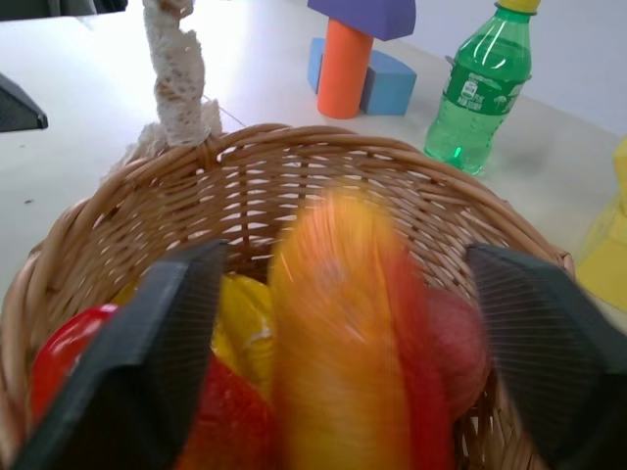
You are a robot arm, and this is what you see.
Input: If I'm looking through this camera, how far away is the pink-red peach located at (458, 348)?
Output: about 151 millimeters
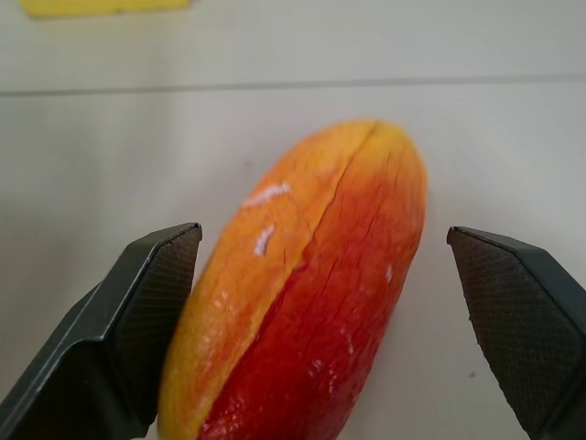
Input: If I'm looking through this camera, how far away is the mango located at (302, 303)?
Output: about 67 millimeters
